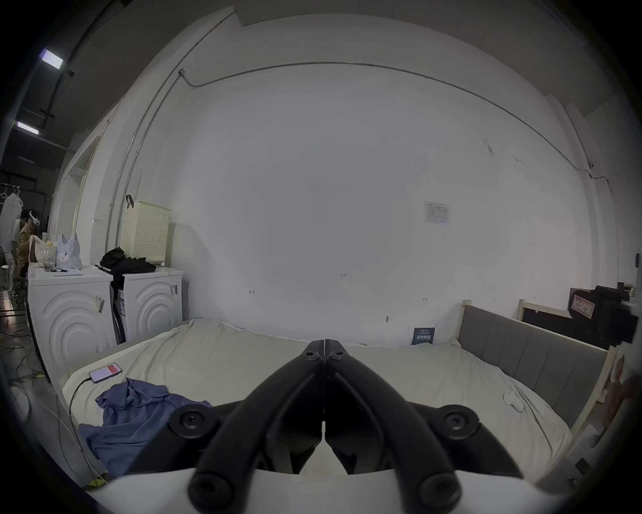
Q1. Not the pixel distance, the real one: how far is the point at (248, 264) from the point at (235, 341) in m? Number only.
A1. 0.57

Q2. Depth estimate for the point at (410, 122), please. Report lengths in m. Number only.
A2. 1.26

Q3. Work out how far the point at (377, 94) is from the camera's viewpoint. Report lengths in m. Number only.
A3. 1.30

Q4. Estimate how far from the lens the point at (235, 341) is. Report lengths in m. Number only.
A4. 0.99

Q5. What distance is the point at (358, 133) from the camera at in m? Number only.
A5. 1.30

Q6. Depth estimate for the point at (248, 264), please. Report lengths in m. Number only.
A6. 1.34

